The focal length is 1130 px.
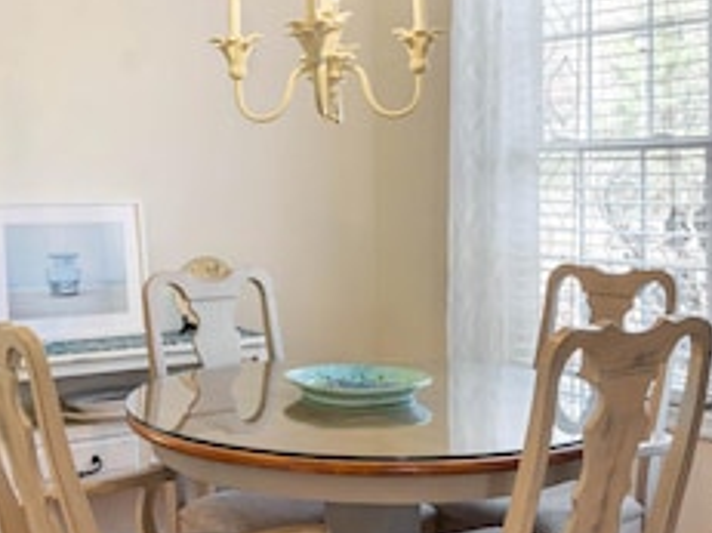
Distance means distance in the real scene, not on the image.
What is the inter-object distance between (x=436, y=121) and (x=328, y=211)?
542mm

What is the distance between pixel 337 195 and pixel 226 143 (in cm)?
53

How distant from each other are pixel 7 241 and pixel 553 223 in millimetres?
1711

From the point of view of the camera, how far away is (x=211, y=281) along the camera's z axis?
10.5ft

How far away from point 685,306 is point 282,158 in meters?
1.53

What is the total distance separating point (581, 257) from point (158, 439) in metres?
1.76

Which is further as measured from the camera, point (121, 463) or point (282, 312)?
point (282, 312)

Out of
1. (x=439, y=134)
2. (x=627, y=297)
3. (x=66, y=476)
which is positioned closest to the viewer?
(x=66, y=476)

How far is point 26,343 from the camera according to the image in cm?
185

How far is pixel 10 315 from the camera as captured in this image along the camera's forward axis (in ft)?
11.2

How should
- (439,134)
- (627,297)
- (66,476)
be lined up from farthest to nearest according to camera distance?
(439,134) > (627,297) > (66,476)

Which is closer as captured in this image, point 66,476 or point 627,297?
point 66,476

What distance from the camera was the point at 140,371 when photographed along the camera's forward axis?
362 centimetres

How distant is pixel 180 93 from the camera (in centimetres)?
381

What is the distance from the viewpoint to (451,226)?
3756 mm

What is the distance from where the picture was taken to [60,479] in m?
1.87

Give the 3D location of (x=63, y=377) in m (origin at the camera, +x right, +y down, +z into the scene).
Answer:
(-0.90, 0.34, 3.45)

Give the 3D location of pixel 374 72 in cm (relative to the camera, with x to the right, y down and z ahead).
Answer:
(7, -74, 427)

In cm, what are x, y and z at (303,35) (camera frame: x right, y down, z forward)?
(-11, -47, 229)

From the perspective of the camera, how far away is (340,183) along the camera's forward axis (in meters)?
4.27

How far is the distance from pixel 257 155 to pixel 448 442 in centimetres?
205

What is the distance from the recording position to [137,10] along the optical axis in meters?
3.68

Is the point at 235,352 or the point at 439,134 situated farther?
the point at 439,134
